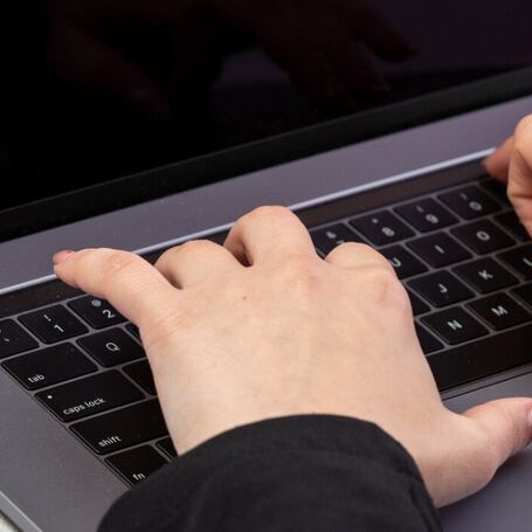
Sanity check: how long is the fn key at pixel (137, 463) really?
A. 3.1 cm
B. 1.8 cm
B
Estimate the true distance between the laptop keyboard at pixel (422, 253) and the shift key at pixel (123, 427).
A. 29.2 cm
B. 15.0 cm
B
